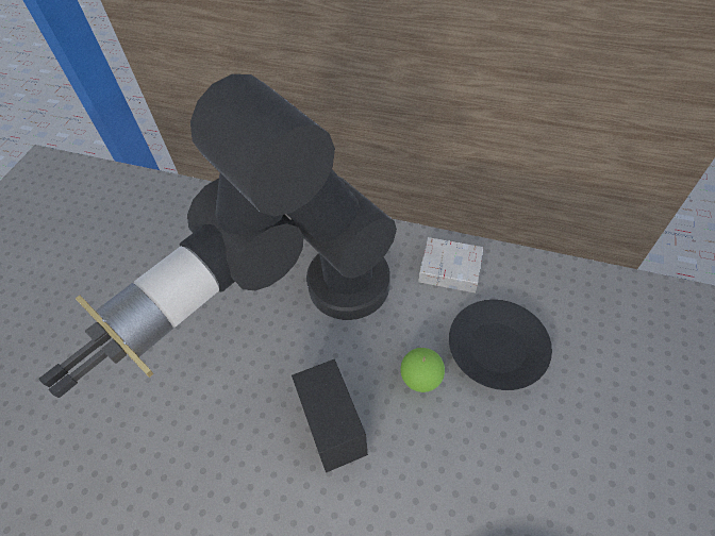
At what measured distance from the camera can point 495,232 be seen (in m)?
1.388

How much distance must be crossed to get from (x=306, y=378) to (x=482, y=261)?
0.367 meters

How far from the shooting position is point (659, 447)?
2.210 feet

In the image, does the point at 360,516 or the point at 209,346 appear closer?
the point at 360,516

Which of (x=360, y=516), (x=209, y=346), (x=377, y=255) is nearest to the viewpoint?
(x=360, y=516)

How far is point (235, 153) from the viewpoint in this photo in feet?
1.550

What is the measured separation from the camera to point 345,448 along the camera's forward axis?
2.039 feet

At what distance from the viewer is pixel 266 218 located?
56.7 cm

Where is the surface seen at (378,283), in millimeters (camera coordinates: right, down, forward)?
(32, 24, 795)

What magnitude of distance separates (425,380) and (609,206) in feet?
2.515

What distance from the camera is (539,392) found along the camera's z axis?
0.722 metres

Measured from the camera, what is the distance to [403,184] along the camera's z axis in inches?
53.05

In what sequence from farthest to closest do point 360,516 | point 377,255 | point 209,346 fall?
point 209,346 > point 377,255 > point 360,516

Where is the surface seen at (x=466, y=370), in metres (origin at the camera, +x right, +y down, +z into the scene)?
(0.152, 0.143, 0.725)

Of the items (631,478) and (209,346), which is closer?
(631,478)

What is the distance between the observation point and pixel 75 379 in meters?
0.540

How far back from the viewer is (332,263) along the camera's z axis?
683 mm

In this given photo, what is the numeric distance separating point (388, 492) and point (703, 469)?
396 millimetres

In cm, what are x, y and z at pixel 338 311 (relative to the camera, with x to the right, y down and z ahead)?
(-2.8, 6.4, 77.7)

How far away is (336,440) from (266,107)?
1.238 ft

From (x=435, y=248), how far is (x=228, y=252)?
0.368 metres

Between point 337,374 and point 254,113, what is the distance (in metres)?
0.337
